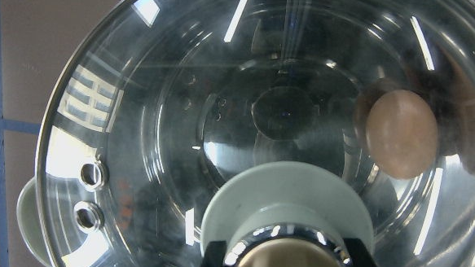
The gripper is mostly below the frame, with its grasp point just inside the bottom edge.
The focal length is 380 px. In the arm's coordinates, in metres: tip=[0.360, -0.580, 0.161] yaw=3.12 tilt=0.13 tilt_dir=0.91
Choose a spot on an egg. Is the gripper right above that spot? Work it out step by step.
Egg: pixel (401, 125)
Going straight down, the gripper lands at: (283, 261)
Offset right in the picture ~ 0.068 m
Offset up in the picture ~ 0.042 m
Picture right, in the arm's axes = (cos(yaw), sin(yaw)) = (cos(3.12), sin(3.12)) = (-1.000, 0.022)
Picture up, in the arm's axes = (-sin(yaw), cos(yaw)) = (-0.022, -1.000)
Move = offset right * picture right + offset up * picture up = 0.068 * (-1.000, 0.022) + 0.042 * (-0.022, -1.000) = (-0.069, -0.041) m
Goal = tip + move = (0.360, -0.580) + (-0.069, -0.041) = (0.291, -0.621) m
Distance to move = sqrt((-0.069)**2 + (-0.041)**2) = 0.080 m
Lined up (within 0.02 m)? 0.080 >= 0.02, so no
